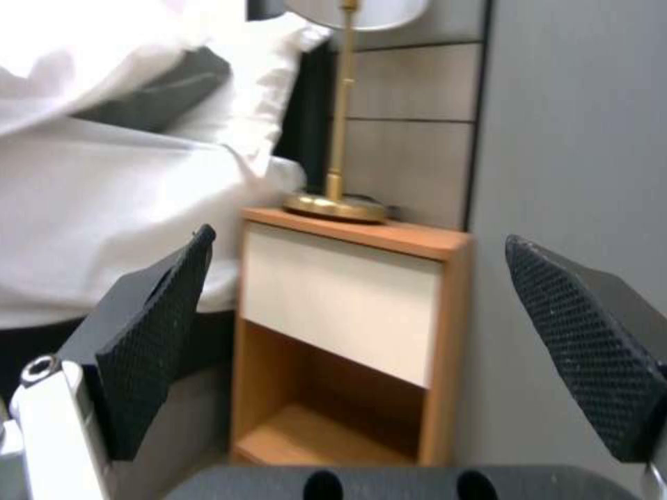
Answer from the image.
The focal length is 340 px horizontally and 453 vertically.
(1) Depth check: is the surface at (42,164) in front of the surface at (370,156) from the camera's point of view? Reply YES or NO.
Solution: YES
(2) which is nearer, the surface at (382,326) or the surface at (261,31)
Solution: surface at (382,326)
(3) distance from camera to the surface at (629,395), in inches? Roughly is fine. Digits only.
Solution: 3
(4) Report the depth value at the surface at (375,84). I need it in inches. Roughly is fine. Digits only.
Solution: 36
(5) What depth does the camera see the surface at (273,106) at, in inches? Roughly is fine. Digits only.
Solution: 34
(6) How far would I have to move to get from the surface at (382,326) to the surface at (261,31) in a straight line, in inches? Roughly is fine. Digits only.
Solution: 26
